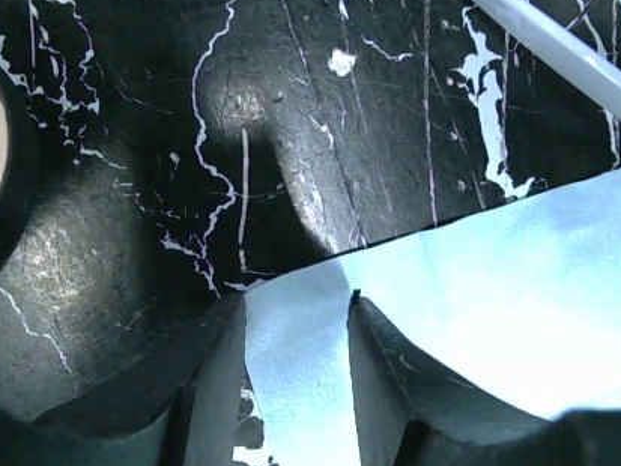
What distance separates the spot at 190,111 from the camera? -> 0.137 metres.
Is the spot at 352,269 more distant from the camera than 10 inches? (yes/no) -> No.
